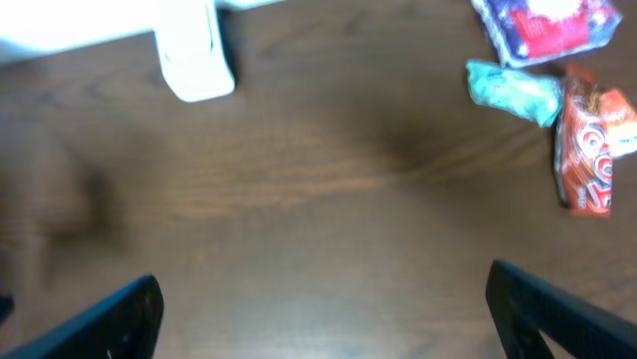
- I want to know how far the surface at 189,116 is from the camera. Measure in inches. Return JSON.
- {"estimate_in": 20}
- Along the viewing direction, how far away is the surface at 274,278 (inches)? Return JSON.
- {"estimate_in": 16}
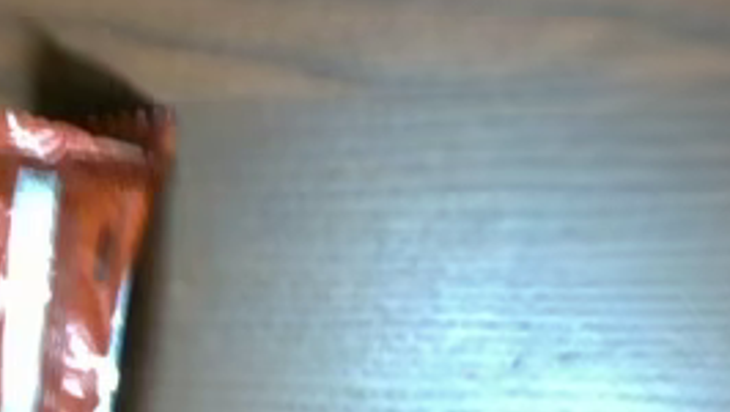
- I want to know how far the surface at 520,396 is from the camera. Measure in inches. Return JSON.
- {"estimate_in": 9}
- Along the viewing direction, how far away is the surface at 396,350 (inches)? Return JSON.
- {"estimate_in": 9}
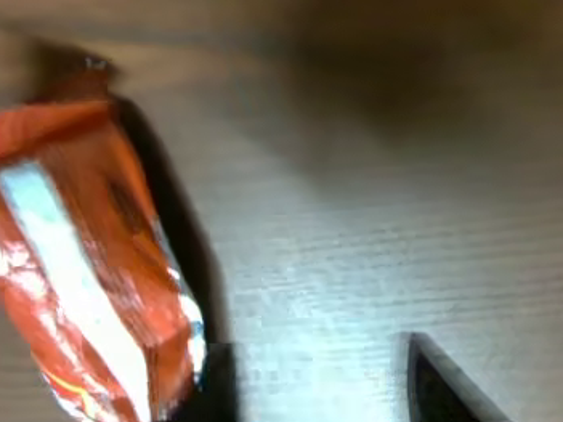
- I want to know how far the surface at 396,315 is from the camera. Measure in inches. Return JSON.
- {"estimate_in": 6}
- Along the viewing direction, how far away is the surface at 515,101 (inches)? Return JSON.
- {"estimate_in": 5}
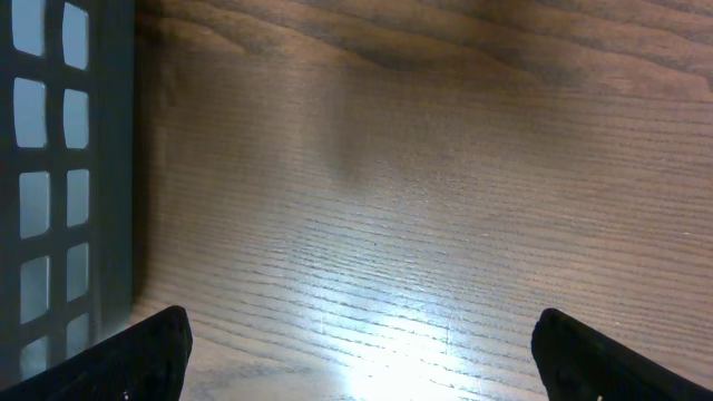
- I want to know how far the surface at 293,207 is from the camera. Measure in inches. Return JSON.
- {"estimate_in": 8}
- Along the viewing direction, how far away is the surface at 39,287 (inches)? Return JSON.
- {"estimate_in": 6}
